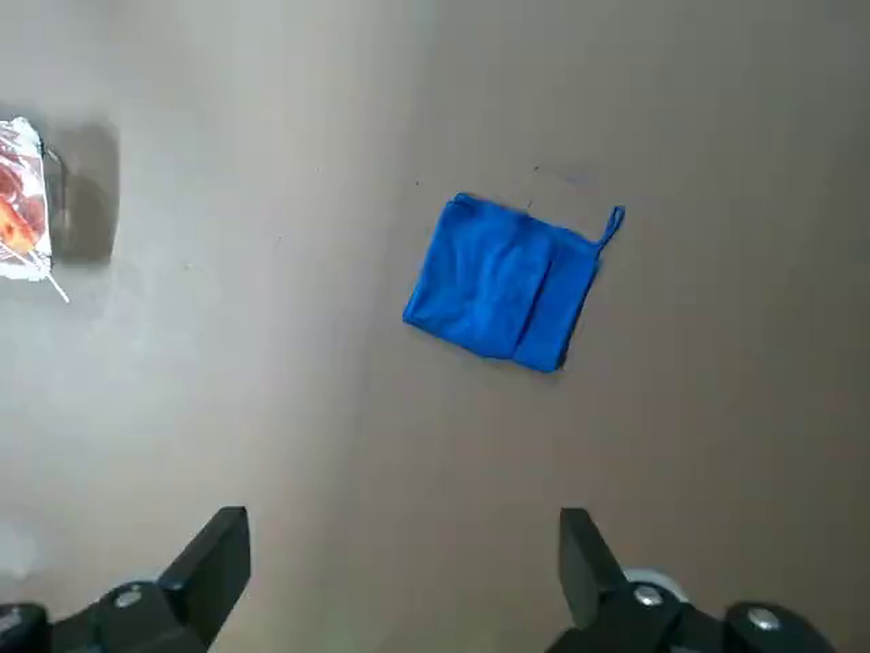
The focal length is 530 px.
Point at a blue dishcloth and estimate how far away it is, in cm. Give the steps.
Pixel: (506, 278)
Opposite edges: (433, 234), (585, 294)
Span in the image = sqrt((585 - 433)**2 + (294 - 234)**2) = 163 px
Physical span ~ 17.0 cm
Depth = focal length * physical span / span in the image = 530 * 17.0 / 163 = 55.3 cm
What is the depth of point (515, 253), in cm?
54.1
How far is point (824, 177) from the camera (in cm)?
52.7
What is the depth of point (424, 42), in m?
0.520
